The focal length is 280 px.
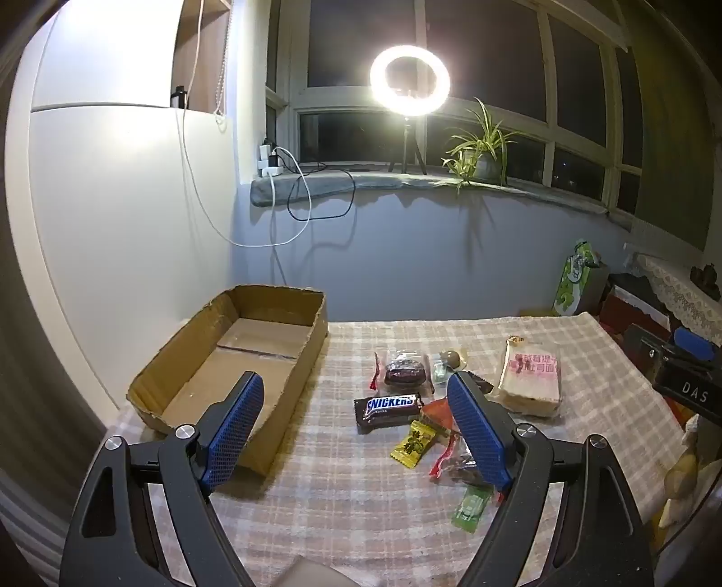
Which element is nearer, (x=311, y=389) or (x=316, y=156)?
(x=311, y=389)

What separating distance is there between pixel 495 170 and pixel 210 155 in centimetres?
78.5

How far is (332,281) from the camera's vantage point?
86.4 centimetres

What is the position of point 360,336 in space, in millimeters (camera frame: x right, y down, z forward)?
(7, 54, 414)

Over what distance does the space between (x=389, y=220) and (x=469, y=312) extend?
43.5 cm

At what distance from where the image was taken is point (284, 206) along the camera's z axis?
74.2 cm

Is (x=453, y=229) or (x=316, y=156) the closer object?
(x=453, y=229)

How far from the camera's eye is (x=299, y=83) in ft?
3.630

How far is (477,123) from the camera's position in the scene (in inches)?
48.76

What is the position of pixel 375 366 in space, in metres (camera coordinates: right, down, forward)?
(0.026, 0.087, 0.357)

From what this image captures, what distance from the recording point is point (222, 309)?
15.74 inches

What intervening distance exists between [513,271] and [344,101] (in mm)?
1160

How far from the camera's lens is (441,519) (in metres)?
0.177

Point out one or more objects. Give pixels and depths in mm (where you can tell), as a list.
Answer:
- checked tablecloth [342,497]: 201 mm
- green packet [472,508]: 180 mm
- potted plant [483,151]: 678 mm
- empty cardboard box [234,361]: 350 mm
- ring light [410,81]
- dark wrapped sweet [404,373]: 311 mm

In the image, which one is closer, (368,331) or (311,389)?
(311,389)

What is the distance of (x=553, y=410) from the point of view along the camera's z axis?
9.80 inches

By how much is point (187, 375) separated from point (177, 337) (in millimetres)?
52

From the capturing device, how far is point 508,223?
0.773 meters
